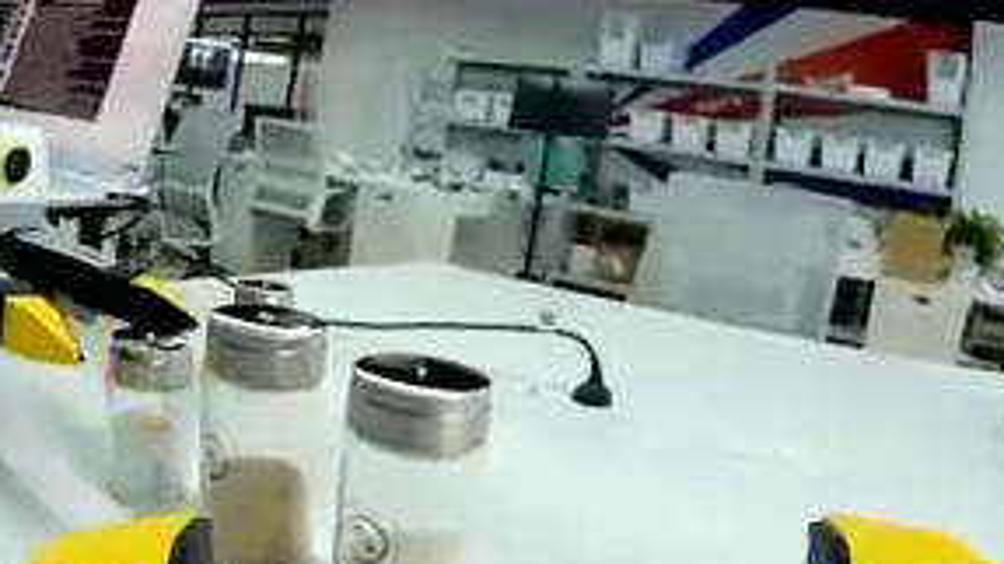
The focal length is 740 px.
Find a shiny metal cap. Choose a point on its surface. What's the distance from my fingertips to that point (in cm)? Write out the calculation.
Where the fingertips would meet: pixel (575, 496), depth ≈ 12.8 cm
Shiny metal cap: pixel (418, 404), depth ≈ 24.9 cm
Ahead = object depth − fingertip depth = 24.9 − 12.8 = 12.1 cm
Right of the fingertips ≈ -4.5 cm
Down from the fingertips ≈ 1.8 cm
Straight-line distance = √(ahead² + right² + down²) = √(12.1² + (-4.5)² + 1.8²) = 13.0 cm
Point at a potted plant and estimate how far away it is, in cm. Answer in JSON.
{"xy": [977, 232], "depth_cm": 271.5}
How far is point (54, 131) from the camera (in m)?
0.755
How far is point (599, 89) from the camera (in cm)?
425.3
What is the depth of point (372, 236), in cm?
382.3
